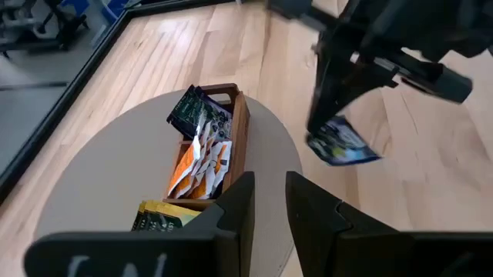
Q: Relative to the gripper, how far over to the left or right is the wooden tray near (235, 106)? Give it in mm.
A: Close to 29 millimetres to the left.
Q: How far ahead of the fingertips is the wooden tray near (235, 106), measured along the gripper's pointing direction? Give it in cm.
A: The wooden tray near (235, 106) is 23 centimetres ahead.
